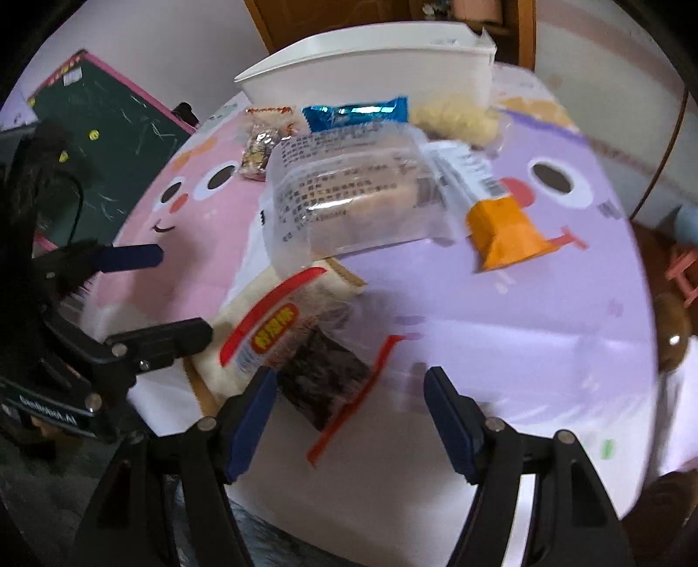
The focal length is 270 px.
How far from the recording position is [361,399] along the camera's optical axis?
129 millimetres

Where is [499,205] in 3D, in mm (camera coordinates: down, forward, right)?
(-58, 137, 91)

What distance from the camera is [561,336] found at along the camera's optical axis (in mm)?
115

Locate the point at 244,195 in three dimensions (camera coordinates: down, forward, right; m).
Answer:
(-0.103, 0.234, -0.104)

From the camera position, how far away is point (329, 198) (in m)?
0.127

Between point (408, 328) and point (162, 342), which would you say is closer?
point (162, 342)

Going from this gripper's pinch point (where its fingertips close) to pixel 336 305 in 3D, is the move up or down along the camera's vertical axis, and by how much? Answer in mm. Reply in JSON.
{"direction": "up", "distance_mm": 34}

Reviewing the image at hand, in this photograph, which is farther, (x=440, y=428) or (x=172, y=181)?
(x=172, y=181)

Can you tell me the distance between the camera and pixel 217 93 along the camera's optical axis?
2.819 ft

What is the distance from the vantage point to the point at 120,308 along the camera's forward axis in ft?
0.734

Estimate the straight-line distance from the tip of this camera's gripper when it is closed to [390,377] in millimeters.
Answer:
21

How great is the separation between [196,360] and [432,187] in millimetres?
179

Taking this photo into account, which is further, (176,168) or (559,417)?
(176,168)

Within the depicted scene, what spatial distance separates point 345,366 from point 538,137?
0.934 feet

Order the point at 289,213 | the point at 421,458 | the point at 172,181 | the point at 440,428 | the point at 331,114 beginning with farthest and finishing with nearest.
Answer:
the point at 172,181 → the point at 331,114 → the point at 289,213 → the point at 421,458 → the point at 440,428

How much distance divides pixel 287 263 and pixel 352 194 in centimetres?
5.1

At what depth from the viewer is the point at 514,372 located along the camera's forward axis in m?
0.116

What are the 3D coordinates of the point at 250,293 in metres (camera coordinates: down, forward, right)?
(-0.004, 0.164, -0.064)

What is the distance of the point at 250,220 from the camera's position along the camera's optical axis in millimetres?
214

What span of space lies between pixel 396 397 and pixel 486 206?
0.396 feet

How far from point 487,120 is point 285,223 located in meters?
0.191

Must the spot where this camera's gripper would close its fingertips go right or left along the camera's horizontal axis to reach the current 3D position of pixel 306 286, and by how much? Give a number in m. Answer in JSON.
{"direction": "left", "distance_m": 0.024}

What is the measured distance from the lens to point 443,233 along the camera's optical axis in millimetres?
158

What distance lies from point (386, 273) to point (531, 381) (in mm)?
105

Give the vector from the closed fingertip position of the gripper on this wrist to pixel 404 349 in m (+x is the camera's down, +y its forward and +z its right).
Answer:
(-0.011, 0.009, 0.028)

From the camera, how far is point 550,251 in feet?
0.432

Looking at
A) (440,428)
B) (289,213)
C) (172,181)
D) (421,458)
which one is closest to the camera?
(440,428)
